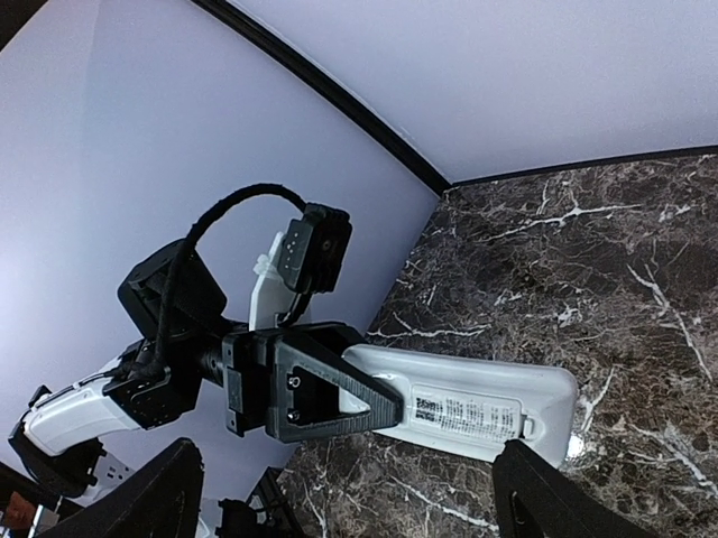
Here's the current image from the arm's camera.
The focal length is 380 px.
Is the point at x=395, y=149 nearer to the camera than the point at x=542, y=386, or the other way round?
point at x=542, y=386
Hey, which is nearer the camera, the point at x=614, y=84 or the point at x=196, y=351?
point at x=196, y=351
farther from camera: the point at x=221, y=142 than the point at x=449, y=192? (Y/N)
N
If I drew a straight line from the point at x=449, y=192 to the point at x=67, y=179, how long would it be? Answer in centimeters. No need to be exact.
75
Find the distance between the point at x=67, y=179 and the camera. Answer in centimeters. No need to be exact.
54
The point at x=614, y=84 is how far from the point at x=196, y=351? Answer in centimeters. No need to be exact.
55
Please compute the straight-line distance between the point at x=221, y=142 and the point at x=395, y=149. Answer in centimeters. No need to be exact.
36
